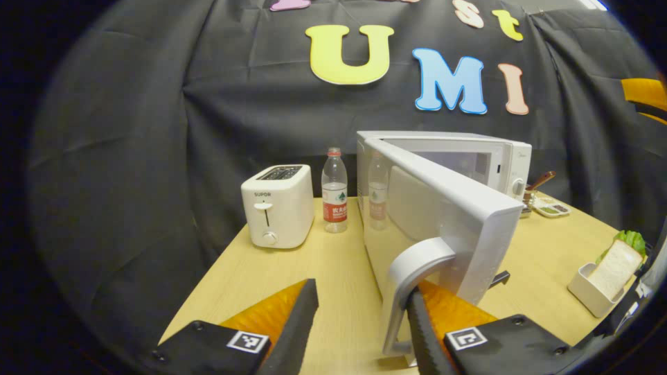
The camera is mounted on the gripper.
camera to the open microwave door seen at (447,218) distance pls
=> 12.7 cm
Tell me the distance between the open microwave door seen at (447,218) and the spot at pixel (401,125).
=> 75.6 cm
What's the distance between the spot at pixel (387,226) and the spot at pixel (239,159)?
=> 70.3 cm
